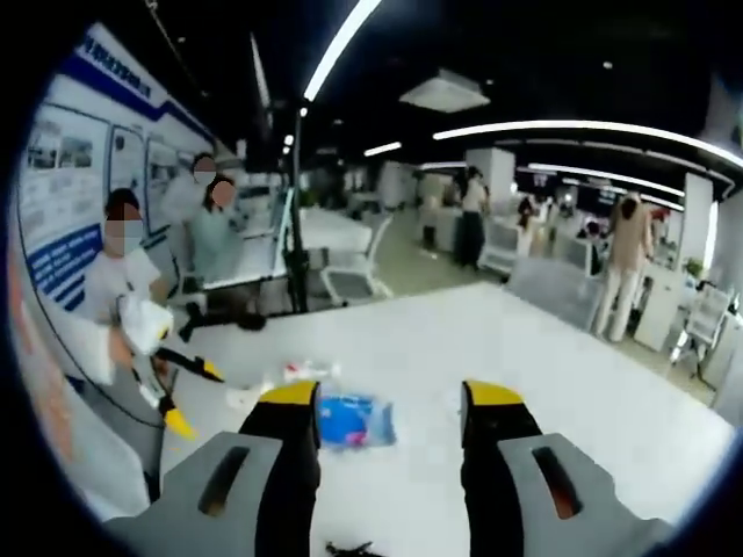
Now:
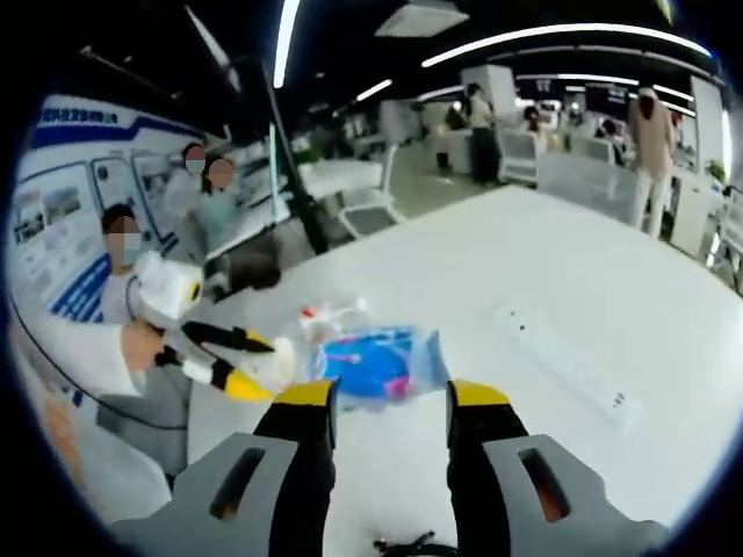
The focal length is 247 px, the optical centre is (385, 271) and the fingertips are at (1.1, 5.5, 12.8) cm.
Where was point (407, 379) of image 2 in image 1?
[364, 434]
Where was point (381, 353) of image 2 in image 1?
[346, 412]
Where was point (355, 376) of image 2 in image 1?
[325, 425]
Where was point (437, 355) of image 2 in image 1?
[390, 422]
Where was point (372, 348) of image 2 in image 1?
[339, 407]
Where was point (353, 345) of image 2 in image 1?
[325, 402]
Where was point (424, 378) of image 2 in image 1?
[377, 436]
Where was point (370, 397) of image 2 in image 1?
[335, 442]
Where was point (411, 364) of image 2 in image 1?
[369, 424]
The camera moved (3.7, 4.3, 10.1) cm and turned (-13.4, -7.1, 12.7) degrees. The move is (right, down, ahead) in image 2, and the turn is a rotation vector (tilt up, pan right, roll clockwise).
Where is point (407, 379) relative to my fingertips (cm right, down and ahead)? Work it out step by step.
Match in image 1: (364, 434)
Lens distortion: too large to triangulate
Depth ≈ 28.4 cm
Right of the camera ≈ 2.7 cm
Down from the camera ≈ 13.4 cm
Offset = (right, down, depth) − fingertips = (2.7, 13.4, 28.4) − (1.1, 5.5, 12.8) = (1.6, 7.9, 15.6) cm
Would the fingertips close on that exact spot? no
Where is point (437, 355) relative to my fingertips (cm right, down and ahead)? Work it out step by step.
Match in image 1: (390, 422)
Lens distortion: too large to triangulate
Depth ≈ 30.0 cm
Right of the camera ≈ 6.7 cm
Down from the camera ≈ 10.9 cm
Offset = (right, down, depth) − fingertips = (6.7, 10.9, 30.0) − (1.1, 5.5, 12.8) = (5.6, 5.4, 17.2) cm
Would the fingertips close on that exact spot? no
